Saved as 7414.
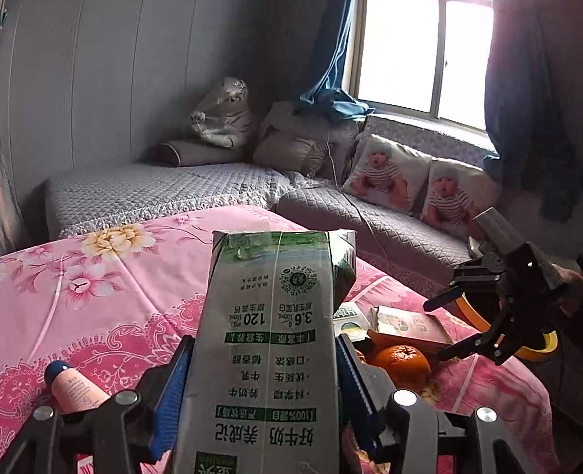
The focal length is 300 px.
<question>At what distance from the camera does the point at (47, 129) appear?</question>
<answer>117.1 centimeters</answer>
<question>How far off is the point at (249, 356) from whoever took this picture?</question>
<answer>9.6 centimeters</answer>
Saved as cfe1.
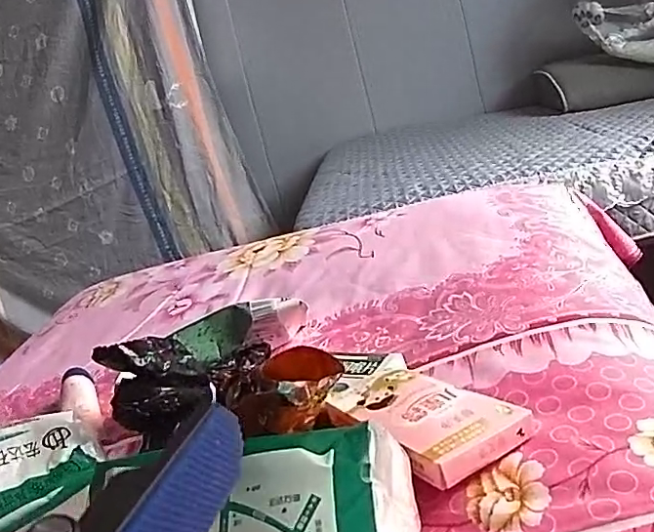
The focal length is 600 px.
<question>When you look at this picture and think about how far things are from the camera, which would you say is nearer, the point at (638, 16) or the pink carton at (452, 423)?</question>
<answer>the pink carton at (452, 423)</answer>
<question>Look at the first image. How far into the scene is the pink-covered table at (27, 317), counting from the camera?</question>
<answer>24.3 centimeters</answer>
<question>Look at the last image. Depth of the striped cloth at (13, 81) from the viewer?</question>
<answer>156.7 centimeters</answer>
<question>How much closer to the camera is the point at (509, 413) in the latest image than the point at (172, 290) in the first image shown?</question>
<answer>7.2 centimeters</answer>
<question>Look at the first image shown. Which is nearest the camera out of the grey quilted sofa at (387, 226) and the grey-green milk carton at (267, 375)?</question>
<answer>the grey-green milk carton</answer>
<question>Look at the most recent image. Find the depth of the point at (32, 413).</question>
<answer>53.6 centimeters</answer>
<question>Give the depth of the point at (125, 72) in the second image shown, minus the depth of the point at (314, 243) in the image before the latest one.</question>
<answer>140.9 centimeters</answer>
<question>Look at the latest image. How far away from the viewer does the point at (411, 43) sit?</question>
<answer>197.9 centimeters</answer>
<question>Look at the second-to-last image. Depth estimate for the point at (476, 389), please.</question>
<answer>24.7 centimeters</answer>
